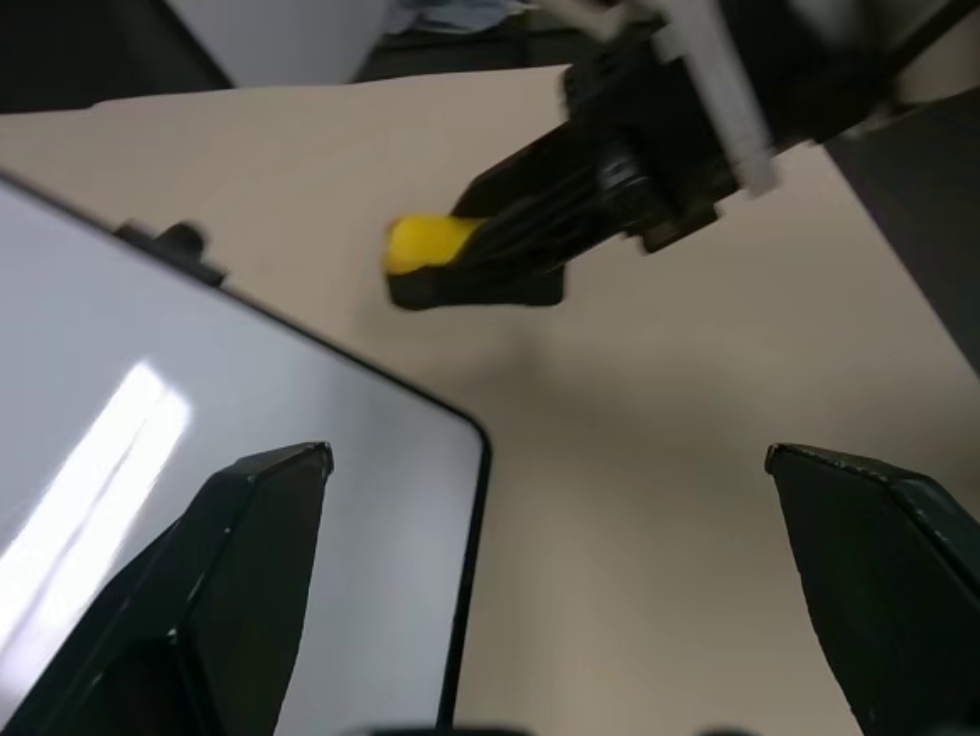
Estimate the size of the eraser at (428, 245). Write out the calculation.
Actual span ~ 2.8 cm
Endpoints: (385, 245), (464, 245)
Span in pixels = 464 - 385 = 79 px
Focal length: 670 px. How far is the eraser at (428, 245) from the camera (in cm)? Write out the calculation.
Depth = focal length * actual span / span in pixels = 670 * 2.8 / 79 = 23.7 cm
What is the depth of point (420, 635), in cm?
18.5
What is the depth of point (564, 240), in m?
0.21
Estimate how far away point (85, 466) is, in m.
0.17
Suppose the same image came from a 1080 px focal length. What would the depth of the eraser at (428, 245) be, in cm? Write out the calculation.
Depth = focal length * actual span / span in pixels = 1080 * 2.8 / 79 = 38.3 cm
